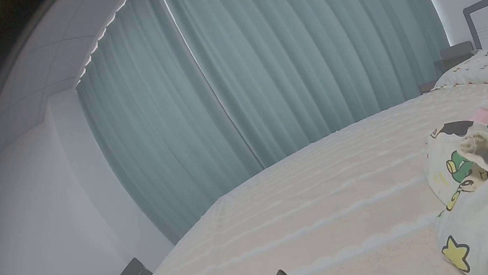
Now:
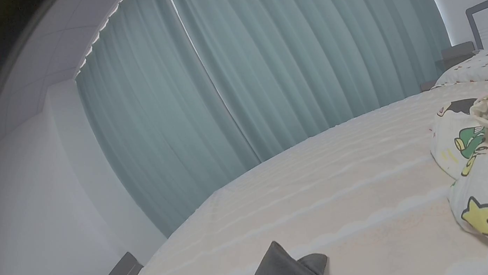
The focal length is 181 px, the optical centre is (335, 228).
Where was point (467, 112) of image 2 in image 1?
[459, 134]
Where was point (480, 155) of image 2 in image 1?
[463, 192]
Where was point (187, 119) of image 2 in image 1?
[189, 126]
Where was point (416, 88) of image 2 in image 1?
[415, 89]
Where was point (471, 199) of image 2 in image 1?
[450, 238]
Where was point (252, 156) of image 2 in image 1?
[254, 161]
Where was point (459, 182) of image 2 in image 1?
[444, 215]
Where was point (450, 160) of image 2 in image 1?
[441, 184]
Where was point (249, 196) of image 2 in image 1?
[253, 207]
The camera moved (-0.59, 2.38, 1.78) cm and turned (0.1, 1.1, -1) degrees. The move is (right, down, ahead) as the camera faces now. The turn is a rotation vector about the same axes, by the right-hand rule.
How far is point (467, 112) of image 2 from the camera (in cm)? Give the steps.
Same point in image 1: (459, 134)
Lens distortion: too large to triangulate
Depth: about 14.9 cm
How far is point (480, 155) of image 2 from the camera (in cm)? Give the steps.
Same point in image 1: (463, 192)
Lens distortion: too large to triangulate
Depth: about 9.3 cm
